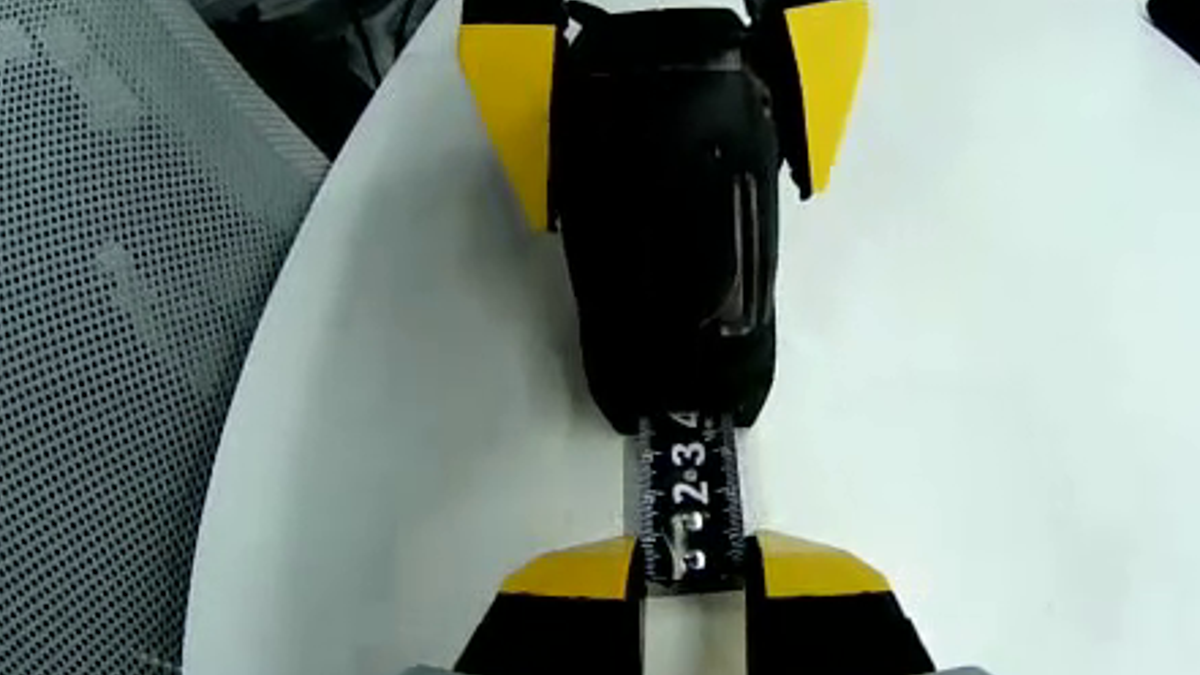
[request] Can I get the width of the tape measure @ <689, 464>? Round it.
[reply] Edge to edge, the tape measure @ <689, 464> spans 2 centimeters.
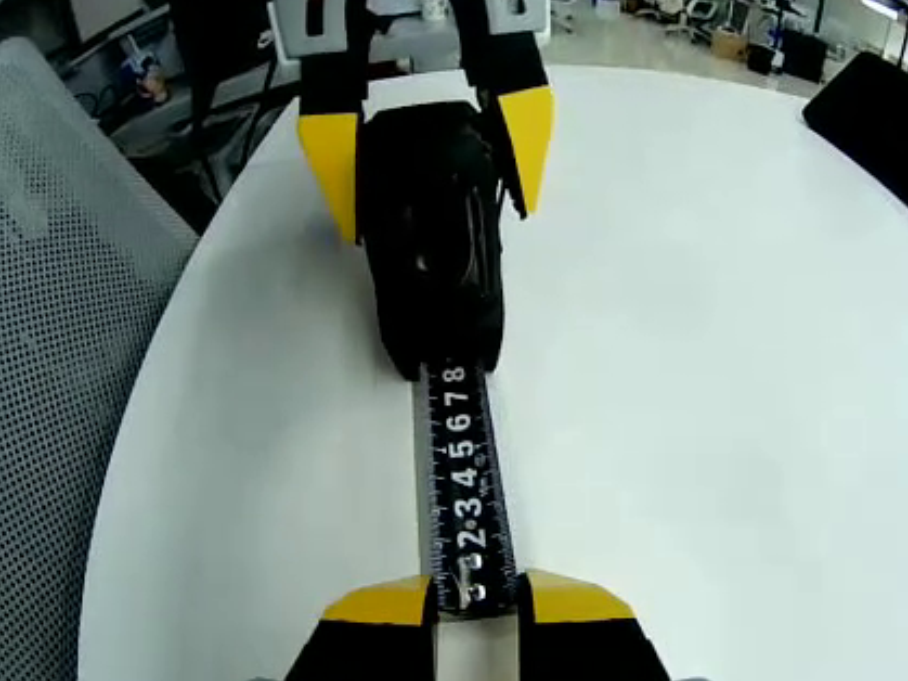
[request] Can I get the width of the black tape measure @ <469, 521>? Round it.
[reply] Edge to edge, the black tape measure @ <469, 521> spans 2 centimeters.
